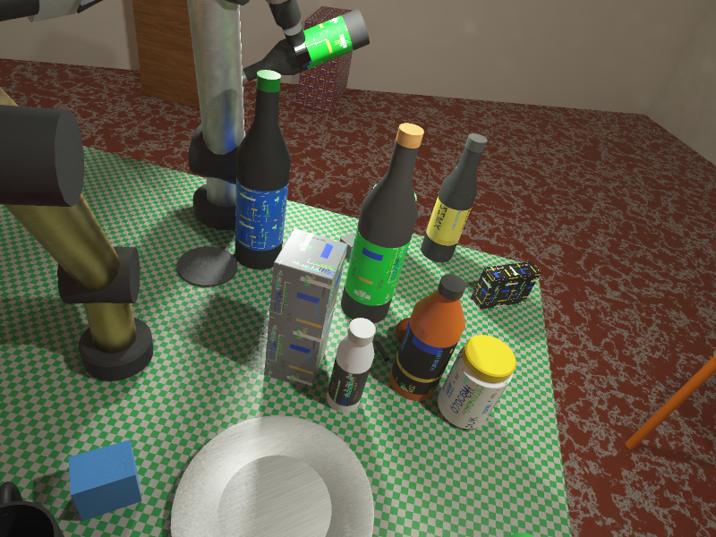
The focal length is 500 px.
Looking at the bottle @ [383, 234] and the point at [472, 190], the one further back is the point at [472, 190].
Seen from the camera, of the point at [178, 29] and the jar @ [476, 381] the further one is the point at [178, 29].
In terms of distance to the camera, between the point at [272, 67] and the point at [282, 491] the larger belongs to the point at [272, 67].
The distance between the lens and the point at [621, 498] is 1409 millimetres.
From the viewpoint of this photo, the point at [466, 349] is 590 millimetres away.
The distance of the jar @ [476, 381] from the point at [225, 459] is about 297 millimetres.
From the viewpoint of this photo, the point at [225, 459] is 548 millimetres away.
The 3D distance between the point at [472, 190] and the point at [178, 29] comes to 2238 millimetres.
